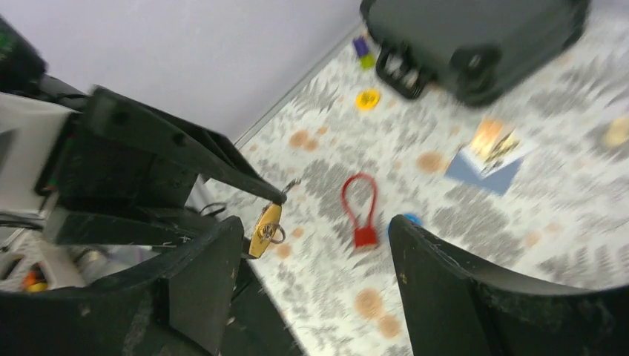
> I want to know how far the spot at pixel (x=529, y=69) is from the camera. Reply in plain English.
Close to 48.9cm.
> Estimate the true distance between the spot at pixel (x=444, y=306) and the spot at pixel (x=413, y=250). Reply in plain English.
Roughly 2.9cm in a straight line.
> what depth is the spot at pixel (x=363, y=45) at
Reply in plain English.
Close to 70.7cm.
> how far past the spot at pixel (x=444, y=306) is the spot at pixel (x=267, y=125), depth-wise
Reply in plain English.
66.2cm more distance.
